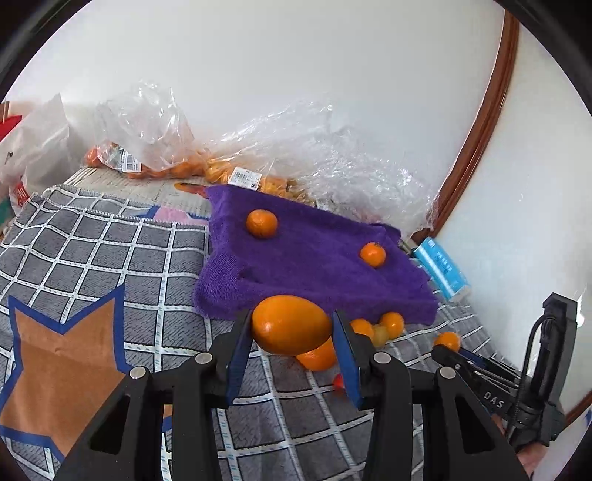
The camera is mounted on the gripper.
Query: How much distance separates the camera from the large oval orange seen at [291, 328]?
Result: 10.0 centimetres
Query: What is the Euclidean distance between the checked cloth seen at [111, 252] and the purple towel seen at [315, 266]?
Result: 24.9 centimetres
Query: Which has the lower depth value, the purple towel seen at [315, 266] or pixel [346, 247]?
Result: the purple towel seen at [315, 266]
